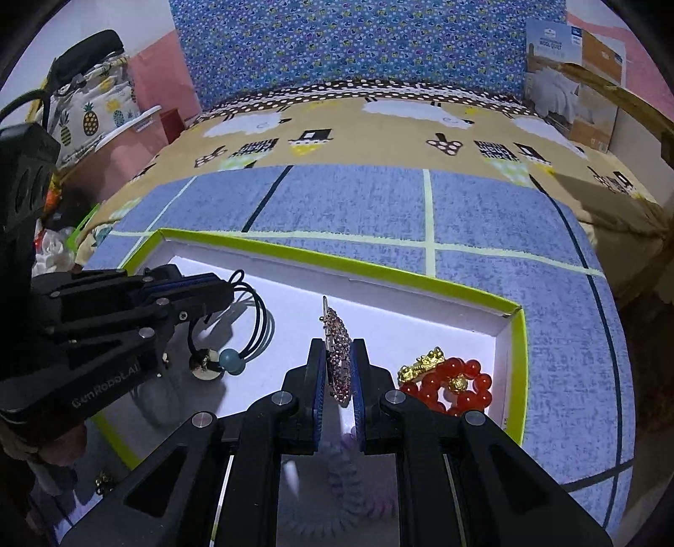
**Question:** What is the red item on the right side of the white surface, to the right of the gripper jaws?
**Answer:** A red beaded bracelet

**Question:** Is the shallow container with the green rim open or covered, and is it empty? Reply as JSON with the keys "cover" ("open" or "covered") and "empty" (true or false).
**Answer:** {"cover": "open", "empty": false}

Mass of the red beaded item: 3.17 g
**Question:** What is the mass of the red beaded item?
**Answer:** 3.17 g

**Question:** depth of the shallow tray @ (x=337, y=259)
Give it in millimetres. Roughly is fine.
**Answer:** 142

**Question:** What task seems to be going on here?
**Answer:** Picking up or sorting hair accessories and jewelry

